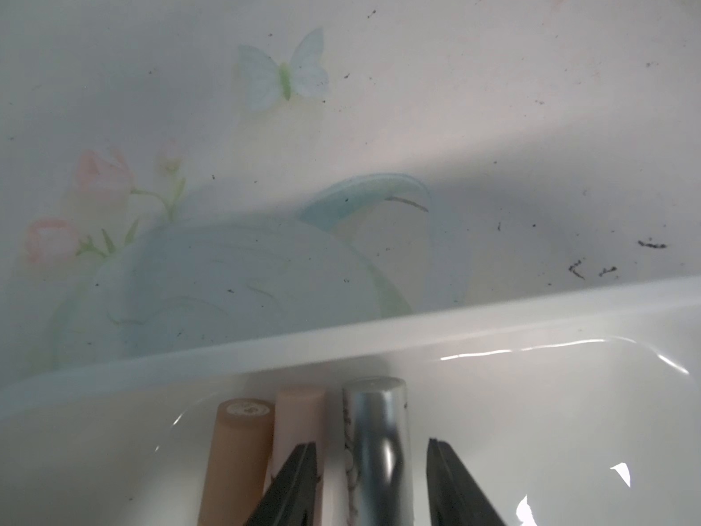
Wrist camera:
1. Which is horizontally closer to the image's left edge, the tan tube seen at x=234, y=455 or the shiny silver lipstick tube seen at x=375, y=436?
The tan tube.
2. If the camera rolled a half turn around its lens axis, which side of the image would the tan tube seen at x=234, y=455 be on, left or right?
Right.
